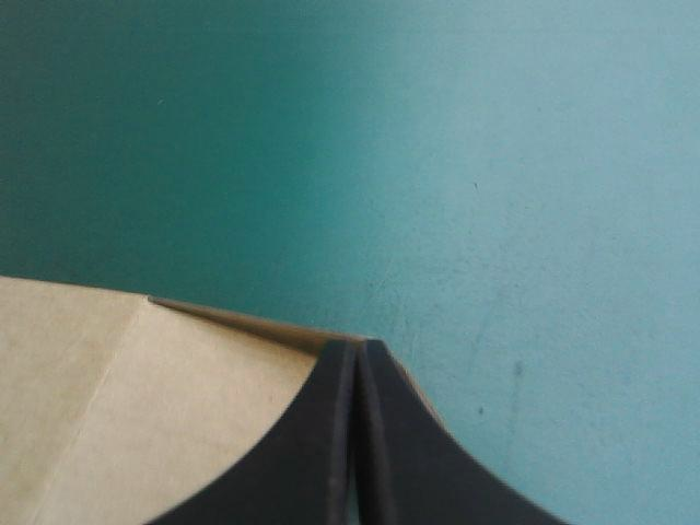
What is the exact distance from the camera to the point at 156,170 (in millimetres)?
493

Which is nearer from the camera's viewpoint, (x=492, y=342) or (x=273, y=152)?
(x=492, y=342)

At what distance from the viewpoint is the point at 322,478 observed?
69mm

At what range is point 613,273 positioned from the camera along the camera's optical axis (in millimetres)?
381

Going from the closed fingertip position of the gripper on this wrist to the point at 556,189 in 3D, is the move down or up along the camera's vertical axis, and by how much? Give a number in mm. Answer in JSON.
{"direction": "up", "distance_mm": 68}

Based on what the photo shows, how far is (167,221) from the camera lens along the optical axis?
1.536ft

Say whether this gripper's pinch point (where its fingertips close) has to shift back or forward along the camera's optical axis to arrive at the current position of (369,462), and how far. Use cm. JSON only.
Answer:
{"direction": "back", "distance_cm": 3.7}

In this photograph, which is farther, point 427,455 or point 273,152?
point 273,152

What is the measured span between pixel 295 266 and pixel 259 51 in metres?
0.231

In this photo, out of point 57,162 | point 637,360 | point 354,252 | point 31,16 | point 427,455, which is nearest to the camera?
point 427,455

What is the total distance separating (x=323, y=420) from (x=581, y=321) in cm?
33.1

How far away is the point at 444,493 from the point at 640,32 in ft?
1.647

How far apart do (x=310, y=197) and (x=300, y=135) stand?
65 mm

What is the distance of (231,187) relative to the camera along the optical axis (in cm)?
47.0

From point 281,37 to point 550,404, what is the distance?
0.402m

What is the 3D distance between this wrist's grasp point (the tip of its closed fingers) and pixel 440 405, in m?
0.264

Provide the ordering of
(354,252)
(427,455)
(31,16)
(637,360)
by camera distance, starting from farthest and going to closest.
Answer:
1. (31,16)
2. (354,252)
3. (637,360)
4. (427,455)

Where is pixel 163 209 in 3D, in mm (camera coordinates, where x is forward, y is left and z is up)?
(474, 162, 24)

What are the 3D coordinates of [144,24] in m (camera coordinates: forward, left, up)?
(0.573, 0.214, 0.223)

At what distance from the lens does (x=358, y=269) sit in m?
0.417

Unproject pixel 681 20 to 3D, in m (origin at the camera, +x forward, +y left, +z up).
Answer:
(0.458, -0.281, 0.183)

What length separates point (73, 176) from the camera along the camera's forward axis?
507 millimetres

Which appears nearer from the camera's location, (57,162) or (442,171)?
(442,171)

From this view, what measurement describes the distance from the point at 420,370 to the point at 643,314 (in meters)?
0.154

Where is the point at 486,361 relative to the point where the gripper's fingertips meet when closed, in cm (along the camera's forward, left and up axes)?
(25.0, -9.3, -5.3)

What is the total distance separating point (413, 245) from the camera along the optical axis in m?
0.416

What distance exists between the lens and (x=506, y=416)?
356 mm
